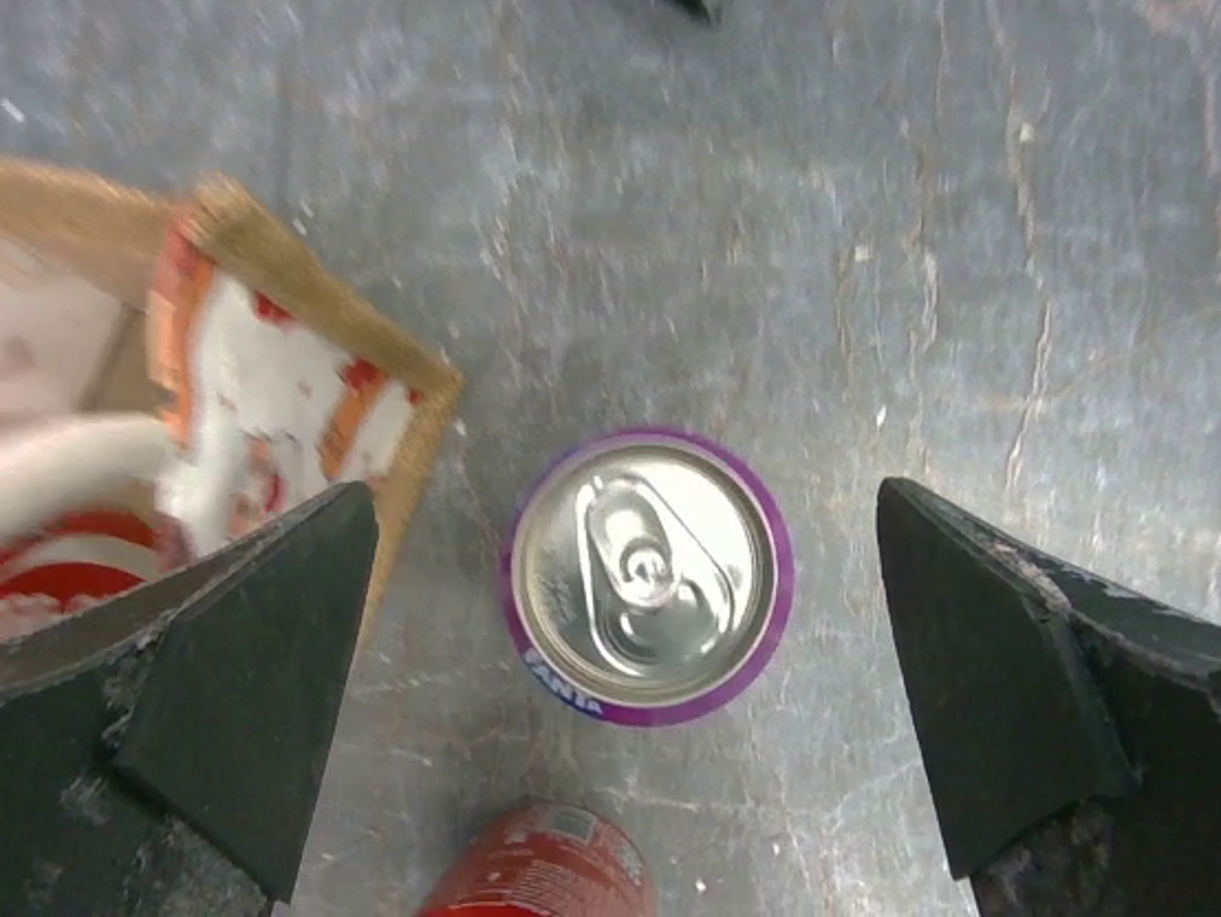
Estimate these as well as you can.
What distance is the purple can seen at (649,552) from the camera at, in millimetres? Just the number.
177

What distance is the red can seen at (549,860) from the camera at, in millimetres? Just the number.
206

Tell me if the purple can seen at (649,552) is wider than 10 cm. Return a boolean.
False

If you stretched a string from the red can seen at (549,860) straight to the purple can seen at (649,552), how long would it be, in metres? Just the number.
0.089

